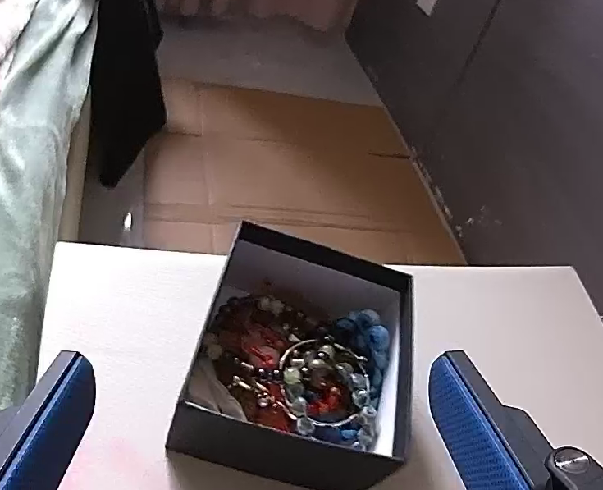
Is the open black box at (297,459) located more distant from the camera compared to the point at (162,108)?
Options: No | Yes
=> No
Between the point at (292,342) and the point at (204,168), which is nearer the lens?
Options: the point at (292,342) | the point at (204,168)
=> the point at (292,342)
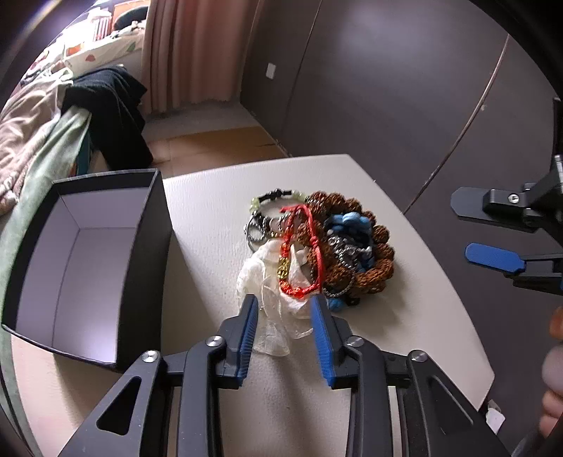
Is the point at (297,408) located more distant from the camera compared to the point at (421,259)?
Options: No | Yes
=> No
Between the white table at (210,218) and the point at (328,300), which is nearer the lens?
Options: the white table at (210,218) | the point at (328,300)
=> the point at (328,300)
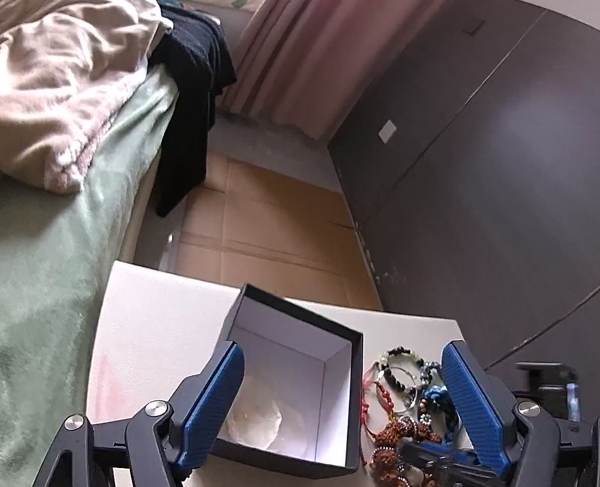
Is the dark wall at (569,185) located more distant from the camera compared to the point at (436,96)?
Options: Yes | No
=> No
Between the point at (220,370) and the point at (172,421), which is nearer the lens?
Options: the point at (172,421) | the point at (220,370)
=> the point at (172,421)
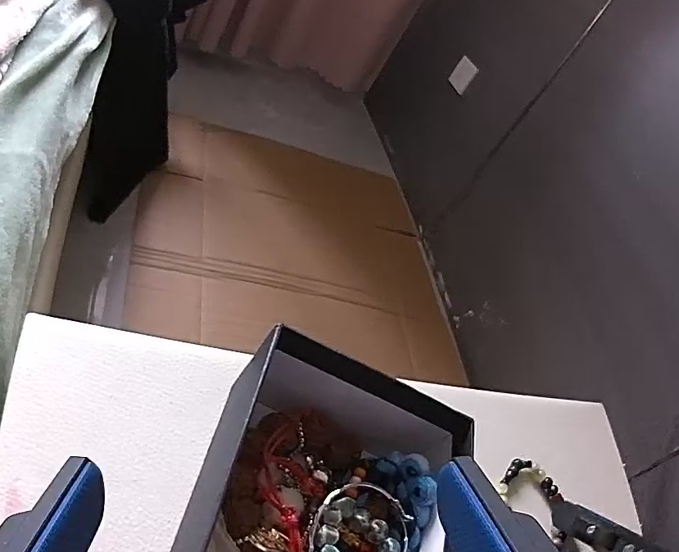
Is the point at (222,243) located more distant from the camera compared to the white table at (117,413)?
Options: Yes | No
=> Yes
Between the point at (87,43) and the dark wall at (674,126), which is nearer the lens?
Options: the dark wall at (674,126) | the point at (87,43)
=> the point at (87,43)
